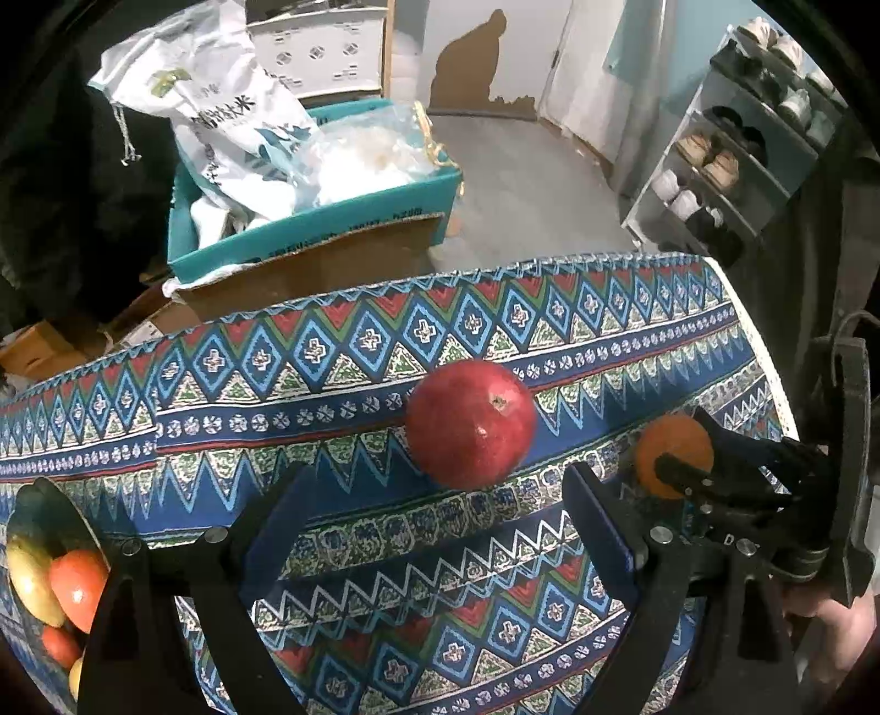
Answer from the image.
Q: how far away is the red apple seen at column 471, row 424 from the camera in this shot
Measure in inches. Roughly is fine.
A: about 6 inches
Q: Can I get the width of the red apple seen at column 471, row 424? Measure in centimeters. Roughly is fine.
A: about 7 centimeters
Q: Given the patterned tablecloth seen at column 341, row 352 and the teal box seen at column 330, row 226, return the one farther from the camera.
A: the teal box
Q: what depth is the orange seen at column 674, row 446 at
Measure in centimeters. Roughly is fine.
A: about 18 centimeters
